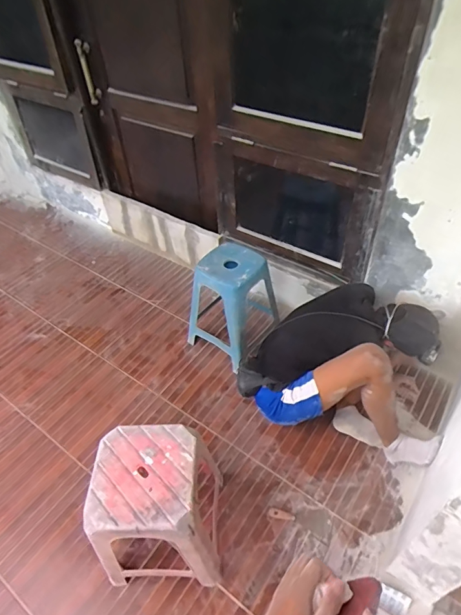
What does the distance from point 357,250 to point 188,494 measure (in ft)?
3.673

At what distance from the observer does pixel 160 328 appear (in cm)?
199.0

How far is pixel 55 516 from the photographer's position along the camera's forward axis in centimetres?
143.7

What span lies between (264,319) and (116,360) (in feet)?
2.468

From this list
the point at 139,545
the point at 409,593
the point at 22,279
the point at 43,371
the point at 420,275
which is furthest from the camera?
the point at 22,279

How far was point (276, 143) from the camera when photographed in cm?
156.7

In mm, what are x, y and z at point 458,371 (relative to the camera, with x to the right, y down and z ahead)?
(938, 261, 1661)

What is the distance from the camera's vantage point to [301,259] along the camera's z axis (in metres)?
1.865

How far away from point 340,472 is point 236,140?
1349mm

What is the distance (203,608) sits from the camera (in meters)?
1.251

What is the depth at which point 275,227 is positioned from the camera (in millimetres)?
2041

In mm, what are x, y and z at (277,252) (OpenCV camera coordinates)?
(221, -261, 1913)

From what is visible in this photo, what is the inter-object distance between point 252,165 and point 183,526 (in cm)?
137.2

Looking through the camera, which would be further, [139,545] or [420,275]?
[420,275]

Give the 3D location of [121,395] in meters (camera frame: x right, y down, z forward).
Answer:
(-0.474, 0.379, 1.752)

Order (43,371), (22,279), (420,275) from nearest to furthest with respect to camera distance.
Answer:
1. (420,275)
2. (43,371)
3. (22,279)

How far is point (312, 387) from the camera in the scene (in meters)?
1.370

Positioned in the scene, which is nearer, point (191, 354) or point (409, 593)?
point (409, 593)

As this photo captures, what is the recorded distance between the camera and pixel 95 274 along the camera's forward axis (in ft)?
7.373

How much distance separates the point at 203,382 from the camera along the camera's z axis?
1.786m

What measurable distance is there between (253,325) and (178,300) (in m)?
0.429

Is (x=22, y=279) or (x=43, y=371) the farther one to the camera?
(x=22, y=279)

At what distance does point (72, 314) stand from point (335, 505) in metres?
1.529
